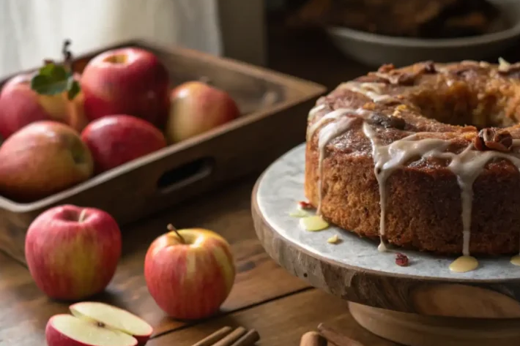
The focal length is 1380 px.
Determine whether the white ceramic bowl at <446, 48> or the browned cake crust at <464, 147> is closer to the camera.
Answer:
The browned cake crust
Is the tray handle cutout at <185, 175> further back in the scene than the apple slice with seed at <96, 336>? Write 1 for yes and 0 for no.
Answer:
1
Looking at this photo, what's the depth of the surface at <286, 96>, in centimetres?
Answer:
128.3 cm
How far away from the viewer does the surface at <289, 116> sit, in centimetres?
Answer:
124.0 cm
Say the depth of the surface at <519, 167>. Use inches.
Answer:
36.4 in
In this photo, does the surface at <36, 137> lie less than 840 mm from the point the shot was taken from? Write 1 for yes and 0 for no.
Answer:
0
